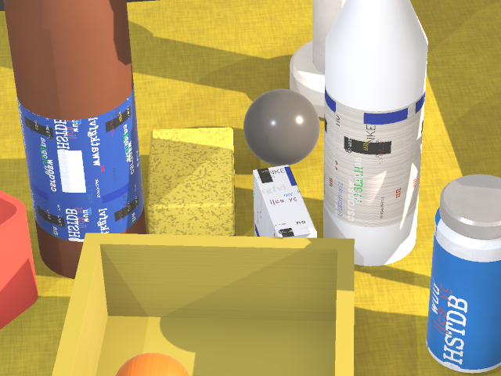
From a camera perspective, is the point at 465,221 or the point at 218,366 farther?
the point at 218,366

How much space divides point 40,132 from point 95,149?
42mm

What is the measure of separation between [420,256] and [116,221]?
0.247 m

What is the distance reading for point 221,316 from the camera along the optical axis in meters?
1.100

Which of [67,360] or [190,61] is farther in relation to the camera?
[190,61]

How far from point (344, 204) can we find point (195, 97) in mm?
275

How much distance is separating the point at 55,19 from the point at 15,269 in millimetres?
203

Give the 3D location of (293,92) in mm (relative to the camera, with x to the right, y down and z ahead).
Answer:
(37, -82, 1235)

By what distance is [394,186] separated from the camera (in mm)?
1105

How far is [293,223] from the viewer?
1085mm

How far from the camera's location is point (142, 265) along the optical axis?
1073mm

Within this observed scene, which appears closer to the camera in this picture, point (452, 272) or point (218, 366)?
point (452, 272)

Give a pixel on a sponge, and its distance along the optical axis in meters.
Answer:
(191,182), 1.177 meters

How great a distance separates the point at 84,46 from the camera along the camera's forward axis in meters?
1.015

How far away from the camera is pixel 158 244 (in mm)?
1061

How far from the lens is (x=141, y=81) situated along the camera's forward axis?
1.371 m

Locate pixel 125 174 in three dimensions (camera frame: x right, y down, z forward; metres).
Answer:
(-0.096, -0.010, 1.102)

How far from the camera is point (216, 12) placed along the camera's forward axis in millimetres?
1470
